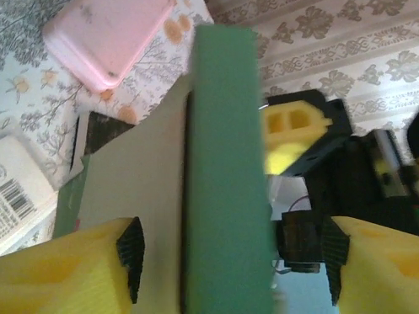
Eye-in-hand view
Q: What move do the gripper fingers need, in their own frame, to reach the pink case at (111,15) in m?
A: 0.132 m to the left, 0.010 m up, 0.305 m forward
